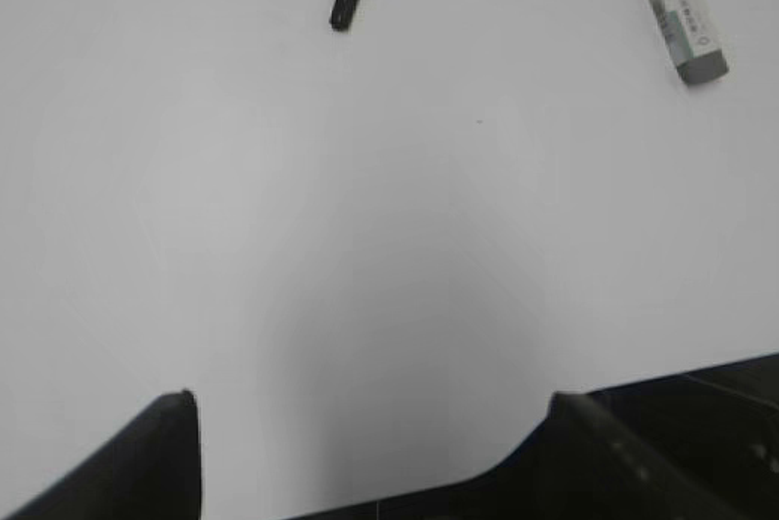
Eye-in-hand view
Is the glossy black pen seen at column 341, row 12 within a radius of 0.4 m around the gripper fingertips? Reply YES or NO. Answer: YES.
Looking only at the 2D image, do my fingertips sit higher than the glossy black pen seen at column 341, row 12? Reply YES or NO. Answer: NO.
